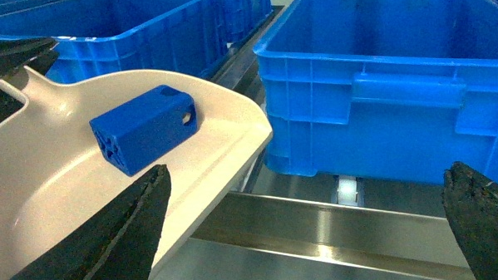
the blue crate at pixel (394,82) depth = 31.8 cm
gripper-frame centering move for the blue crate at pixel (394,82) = Right by 10.6 cm, down by 7.4 cm
